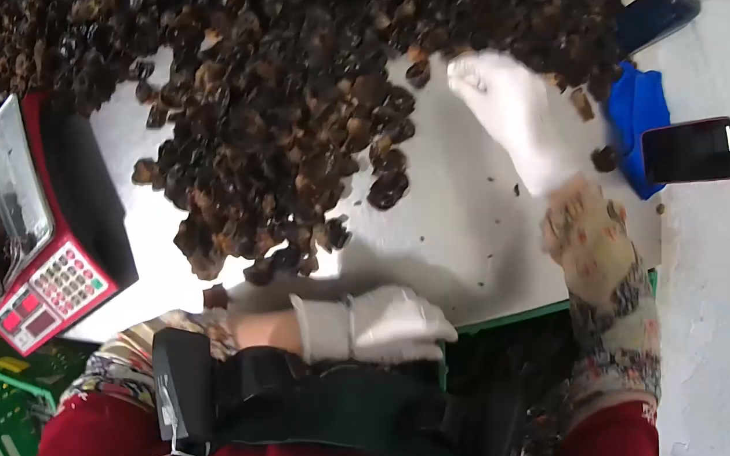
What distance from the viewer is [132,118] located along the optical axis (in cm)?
38.5

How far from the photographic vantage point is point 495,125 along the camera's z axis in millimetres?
292

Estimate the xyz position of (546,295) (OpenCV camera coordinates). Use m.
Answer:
(0.261, 0.101, 0.458)

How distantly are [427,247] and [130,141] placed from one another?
405 millimetres

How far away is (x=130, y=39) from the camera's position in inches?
13.63

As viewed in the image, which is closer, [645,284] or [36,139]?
[645,284]

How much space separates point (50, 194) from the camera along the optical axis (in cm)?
29.9

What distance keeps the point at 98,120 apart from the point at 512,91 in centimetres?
52.4

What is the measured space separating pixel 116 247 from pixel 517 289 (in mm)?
536

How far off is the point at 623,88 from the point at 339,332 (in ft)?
1.547

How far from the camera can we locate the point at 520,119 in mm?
278

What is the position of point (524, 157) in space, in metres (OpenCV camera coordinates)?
(0.143, -0.059, 0.289)

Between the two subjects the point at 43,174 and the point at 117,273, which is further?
the point at 117,273

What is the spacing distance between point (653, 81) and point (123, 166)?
75.8cm

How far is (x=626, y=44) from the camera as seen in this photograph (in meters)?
0.363

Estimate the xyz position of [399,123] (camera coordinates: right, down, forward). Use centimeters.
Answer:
(3.9, -11.4, 38.1)

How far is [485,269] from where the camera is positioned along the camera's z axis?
411mm

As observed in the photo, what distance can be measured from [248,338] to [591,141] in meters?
0.483

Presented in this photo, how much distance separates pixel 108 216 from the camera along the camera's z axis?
385 millimetres

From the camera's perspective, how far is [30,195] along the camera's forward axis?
0.281m
